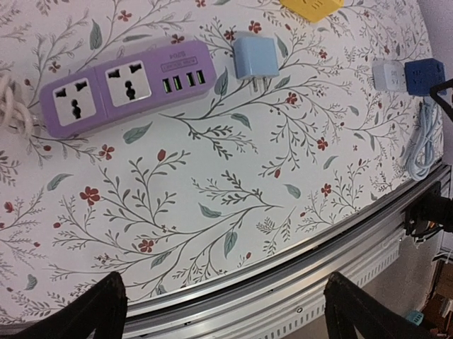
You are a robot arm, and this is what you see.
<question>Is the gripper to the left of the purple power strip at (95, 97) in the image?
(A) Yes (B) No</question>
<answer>B</answer>
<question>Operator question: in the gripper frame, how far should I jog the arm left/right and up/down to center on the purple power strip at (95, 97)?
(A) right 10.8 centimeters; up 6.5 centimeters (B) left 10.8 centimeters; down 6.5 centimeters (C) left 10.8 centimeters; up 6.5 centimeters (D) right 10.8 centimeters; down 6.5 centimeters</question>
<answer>C</answer>
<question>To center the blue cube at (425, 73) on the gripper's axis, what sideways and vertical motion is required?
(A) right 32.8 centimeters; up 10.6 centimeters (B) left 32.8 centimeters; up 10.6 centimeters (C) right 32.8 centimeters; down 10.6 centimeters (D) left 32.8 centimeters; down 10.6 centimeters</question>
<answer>A</answer>
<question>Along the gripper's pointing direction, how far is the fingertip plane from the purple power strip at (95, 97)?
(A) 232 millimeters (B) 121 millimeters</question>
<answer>B</answer>
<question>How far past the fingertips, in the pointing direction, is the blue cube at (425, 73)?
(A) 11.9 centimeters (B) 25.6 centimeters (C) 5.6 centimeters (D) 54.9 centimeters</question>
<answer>B</answer>
